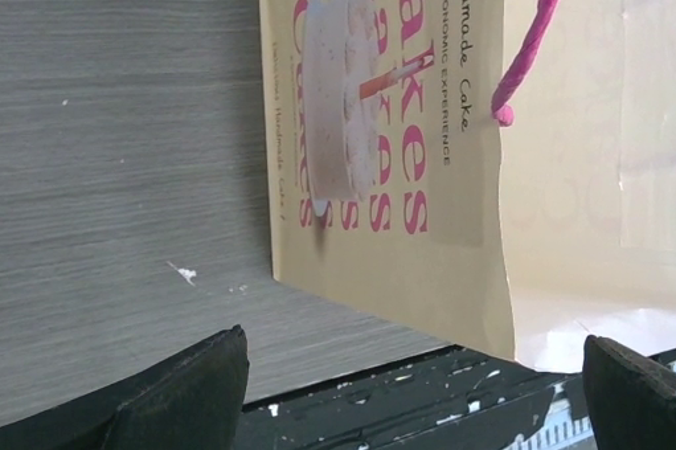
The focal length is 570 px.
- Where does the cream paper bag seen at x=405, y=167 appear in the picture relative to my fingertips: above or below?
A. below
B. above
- B
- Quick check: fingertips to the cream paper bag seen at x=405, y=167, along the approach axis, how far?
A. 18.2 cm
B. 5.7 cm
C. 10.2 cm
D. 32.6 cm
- C
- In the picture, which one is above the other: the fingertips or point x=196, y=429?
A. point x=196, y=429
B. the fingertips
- B
